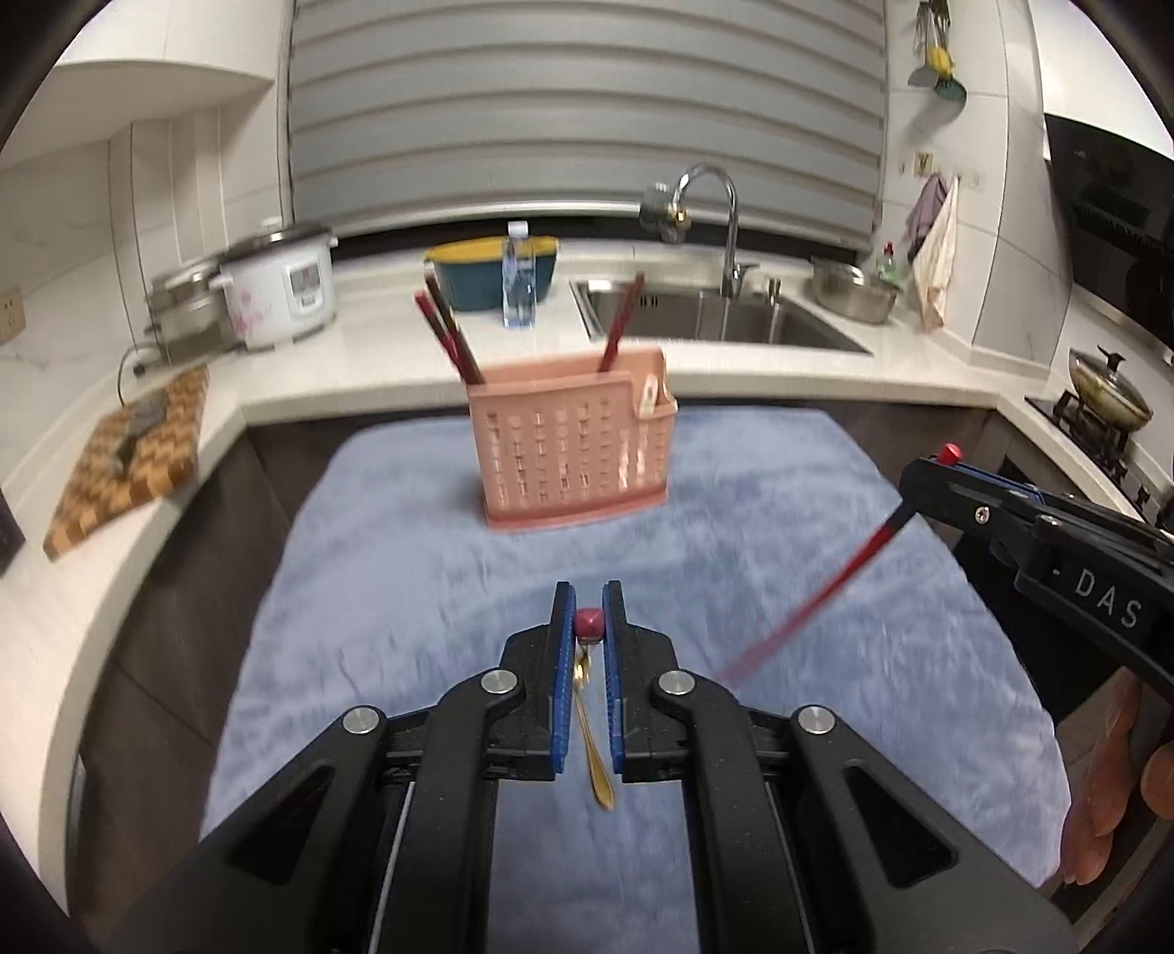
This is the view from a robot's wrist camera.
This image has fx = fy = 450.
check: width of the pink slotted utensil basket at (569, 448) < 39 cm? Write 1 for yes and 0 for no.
1
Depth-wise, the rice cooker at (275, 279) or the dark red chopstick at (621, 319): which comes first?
dark red chopstick
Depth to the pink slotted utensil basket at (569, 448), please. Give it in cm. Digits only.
39
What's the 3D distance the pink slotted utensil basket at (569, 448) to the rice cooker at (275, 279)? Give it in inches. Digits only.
27
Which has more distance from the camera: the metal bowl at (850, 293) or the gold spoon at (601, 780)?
metal bowl
